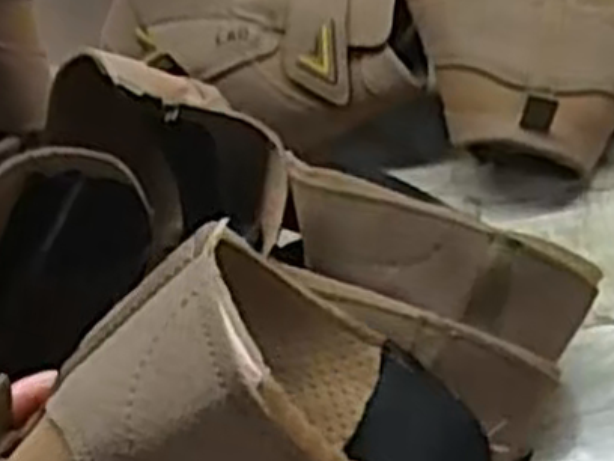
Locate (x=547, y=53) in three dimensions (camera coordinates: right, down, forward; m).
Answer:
(0.155, -0.113, 0.770)

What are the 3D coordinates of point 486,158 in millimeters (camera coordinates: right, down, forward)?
(126, -49, 828)

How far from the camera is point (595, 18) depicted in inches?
31.07

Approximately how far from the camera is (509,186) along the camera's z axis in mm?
808

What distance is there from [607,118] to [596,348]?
18.8 cm

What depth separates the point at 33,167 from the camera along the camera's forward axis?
1.666ft

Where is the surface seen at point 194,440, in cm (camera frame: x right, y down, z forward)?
(-2.6, 4.9, 26.5)

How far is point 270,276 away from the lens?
41.5 centimetres

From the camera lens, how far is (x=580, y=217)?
0.770 metres

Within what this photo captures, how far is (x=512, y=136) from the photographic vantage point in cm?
76.9

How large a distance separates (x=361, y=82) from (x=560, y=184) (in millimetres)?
152

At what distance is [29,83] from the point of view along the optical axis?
2.296 feet

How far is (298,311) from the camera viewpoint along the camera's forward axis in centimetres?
41.9

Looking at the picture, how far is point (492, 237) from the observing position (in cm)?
58.3
